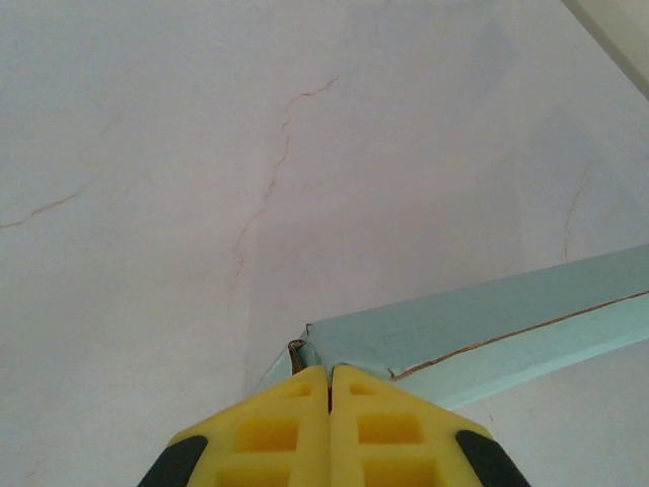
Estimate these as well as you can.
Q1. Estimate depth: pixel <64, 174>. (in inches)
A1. I'd estimate 9.7 inches.

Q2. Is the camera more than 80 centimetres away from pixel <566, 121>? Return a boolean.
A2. False

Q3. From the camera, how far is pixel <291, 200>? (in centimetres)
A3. That's 28.4 centimetres.

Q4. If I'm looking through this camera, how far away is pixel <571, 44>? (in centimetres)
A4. It's 50.4 centimetres away.

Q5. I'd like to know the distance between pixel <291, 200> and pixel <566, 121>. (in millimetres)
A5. I get 332 millimetres.

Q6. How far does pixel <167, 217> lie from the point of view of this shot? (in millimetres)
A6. 252 millimetres from the camera.

